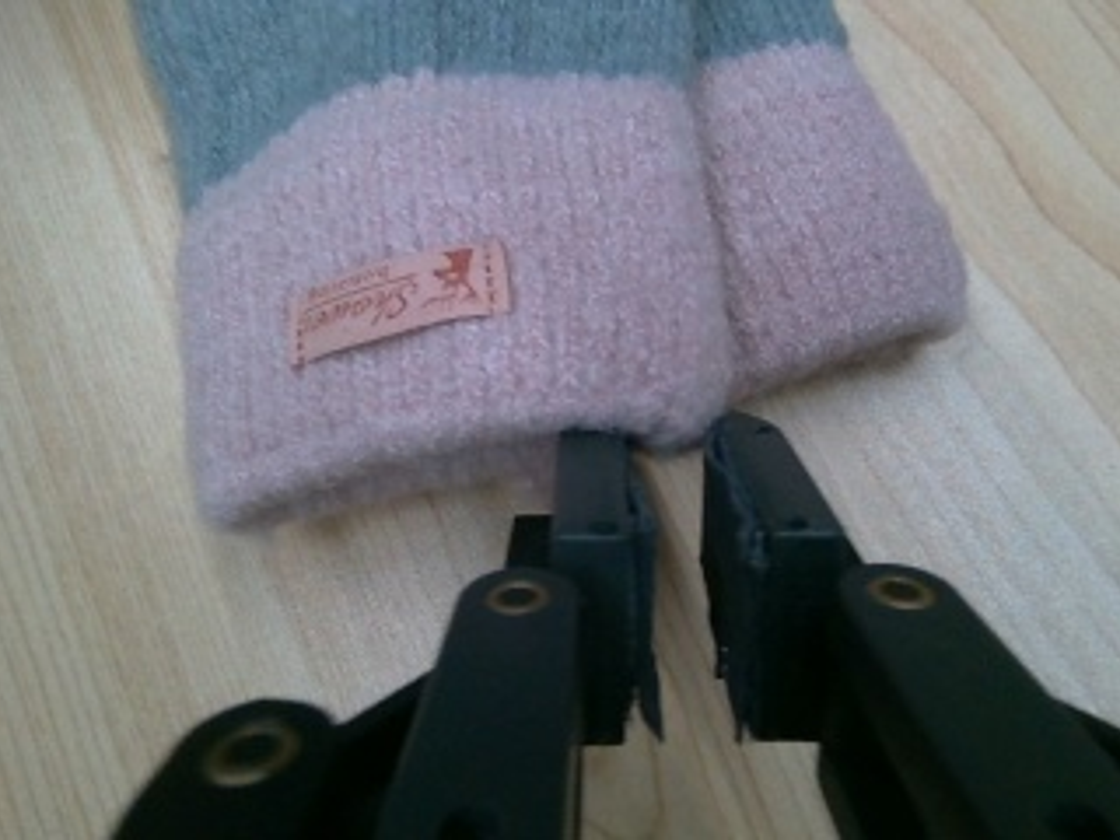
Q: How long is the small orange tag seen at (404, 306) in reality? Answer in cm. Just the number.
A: 2.7
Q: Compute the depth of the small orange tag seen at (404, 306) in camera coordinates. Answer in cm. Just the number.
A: 9.1
